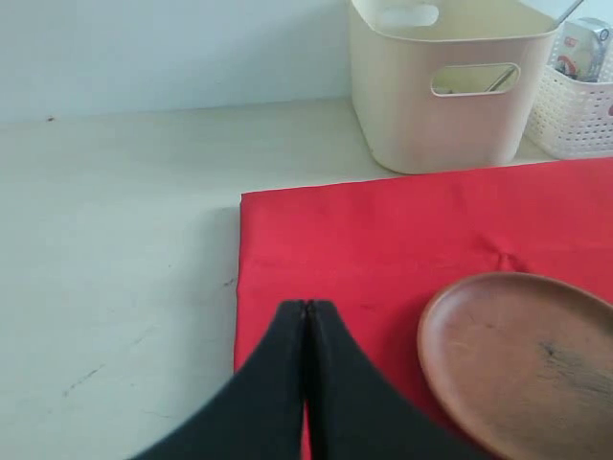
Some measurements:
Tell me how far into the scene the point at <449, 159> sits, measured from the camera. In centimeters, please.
47.3 centimeters.
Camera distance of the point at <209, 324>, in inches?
12.9 inches.
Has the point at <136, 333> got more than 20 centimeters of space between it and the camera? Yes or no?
Yes.
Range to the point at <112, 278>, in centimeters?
37.0 centimeters.
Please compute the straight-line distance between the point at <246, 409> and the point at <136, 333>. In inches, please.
11.0 inches.
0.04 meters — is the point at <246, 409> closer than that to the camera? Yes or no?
No.
